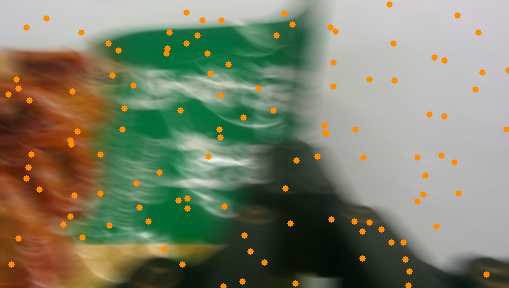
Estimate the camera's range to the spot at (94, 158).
136 millimeters.
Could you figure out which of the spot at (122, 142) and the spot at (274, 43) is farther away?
The spot at (274, 43).
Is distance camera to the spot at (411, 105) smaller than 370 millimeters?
Yes.
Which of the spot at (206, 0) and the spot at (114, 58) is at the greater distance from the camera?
The spot at (206, 0).
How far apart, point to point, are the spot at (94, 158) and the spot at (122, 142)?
14 millimeters.
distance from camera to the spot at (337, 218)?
73 millimeters.
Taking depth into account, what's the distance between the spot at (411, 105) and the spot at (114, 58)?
157 millimeters.
